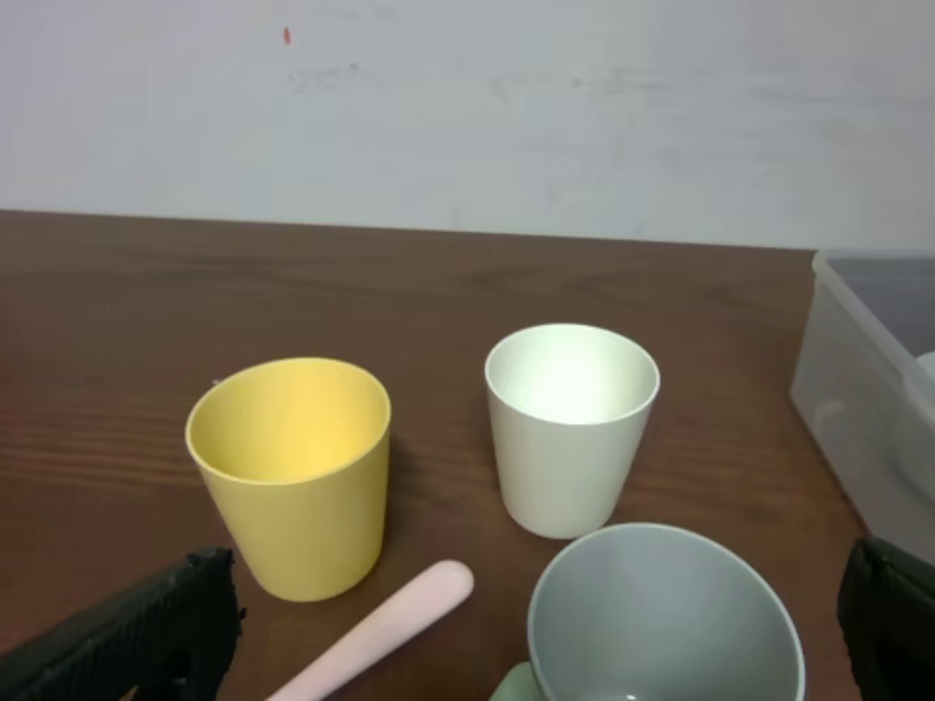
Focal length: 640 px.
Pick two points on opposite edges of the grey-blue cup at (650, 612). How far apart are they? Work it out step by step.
Physical size ≈ 7.3 cm
Opposite edges: (530, 612), (785, 612)
Size in the image = 785 − 530 = 255 px
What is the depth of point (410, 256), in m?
0.556
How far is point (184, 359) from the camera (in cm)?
41.3
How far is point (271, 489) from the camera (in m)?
0.216
